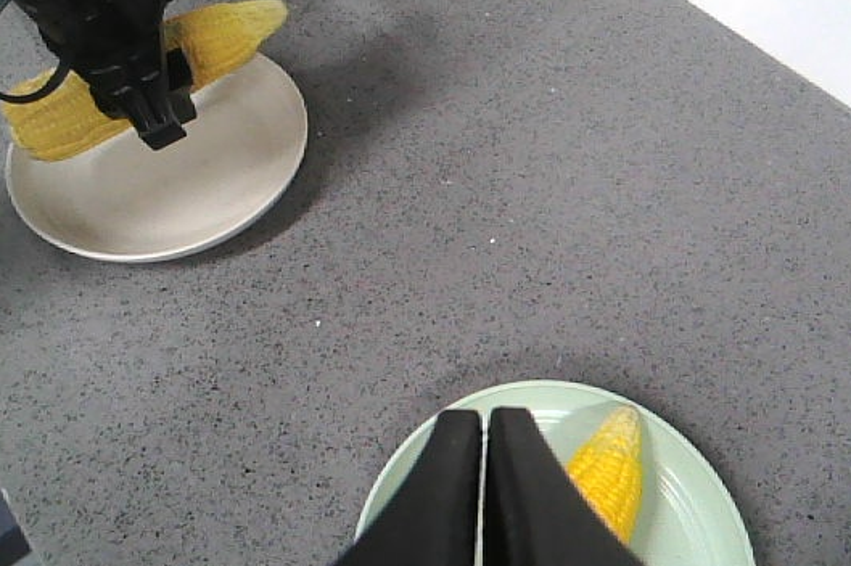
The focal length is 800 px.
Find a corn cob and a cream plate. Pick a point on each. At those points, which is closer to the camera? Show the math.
Corn cob: at (604, 470), depth ≈ 39.5 cm
Cream plate: at (121, 201), depth ≈ 53.3 cm
Compare the depths: 39.5 < 53.3
Closer: corn cob
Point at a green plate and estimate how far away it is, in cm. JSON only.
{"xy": [689, 539], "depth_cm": 41.4}
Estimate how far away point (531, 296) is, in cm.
50.5
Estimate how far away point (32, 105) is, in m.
0.470
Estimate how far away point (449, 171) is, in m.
0.561
